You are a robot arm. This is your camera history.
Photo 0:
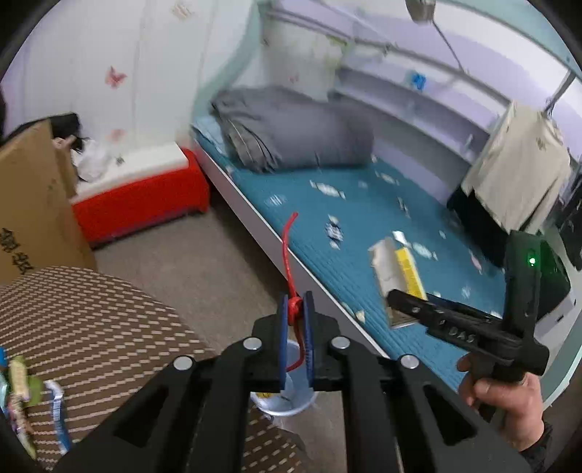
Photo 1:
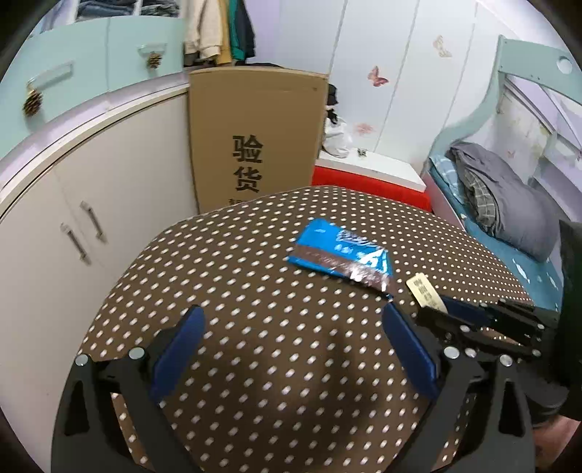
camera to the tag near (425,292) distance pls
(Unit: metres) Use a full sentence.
The camera is separated from the tag near (425,292) by 0.173 m.
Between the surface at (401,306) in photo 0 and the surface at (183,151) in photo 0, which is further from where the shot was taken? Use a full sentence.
Seen from the camera, of the surface at (183,151) in photo 0 and the surface at (401,306) in photo 0 the further one is the surface at (183,151) in photo 0.
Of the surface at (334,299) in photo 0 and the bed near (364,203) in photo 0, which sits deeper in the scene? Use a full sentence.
Given the surface at (334,299) in photo 0 and the bed near (364,203) in photo 0, the farther one from the lens is the bed near (364,203) in photo 0.
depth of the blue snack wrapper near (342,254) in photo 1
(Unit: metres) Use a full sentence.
In camera coordinates, the blue snack wrapper near (342,254) in photo 1 has a depth of 0.185 m.
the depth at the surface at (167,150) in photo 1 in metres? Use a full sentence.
Seen from the camera, the surface at (167,150) in photo 1 lies at a depth of 0.592 m.
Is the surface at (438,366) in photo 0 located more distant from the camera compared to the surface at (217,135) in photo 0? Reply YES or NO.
NO
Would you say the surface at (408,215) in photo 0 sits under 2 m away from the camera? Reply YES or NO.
YES
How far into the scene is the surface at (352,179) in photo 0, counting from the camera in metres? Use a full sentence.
The range from the camera to the surface at (352,179) in photo 0 is 1.179 m.
